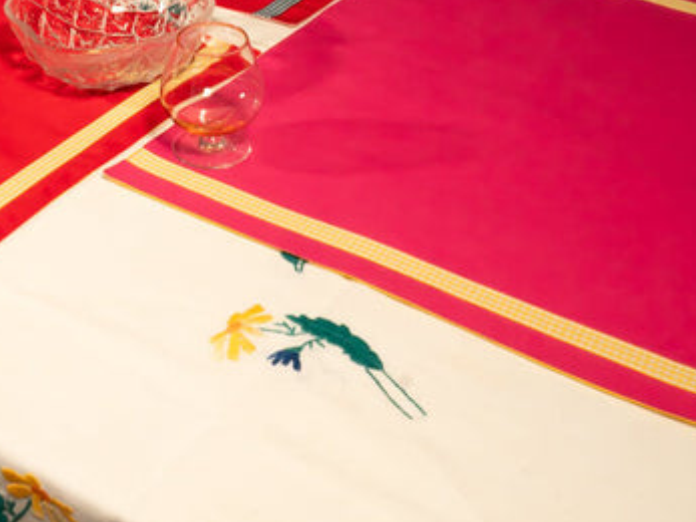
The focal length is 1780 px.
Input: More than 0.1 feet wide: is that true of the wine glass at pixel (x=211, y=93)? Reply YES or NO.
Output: YES
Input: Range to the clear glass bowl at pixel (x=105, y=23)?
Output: 5 feet
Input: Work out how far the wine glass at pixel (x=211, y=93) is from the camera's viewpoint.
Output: 4 feet
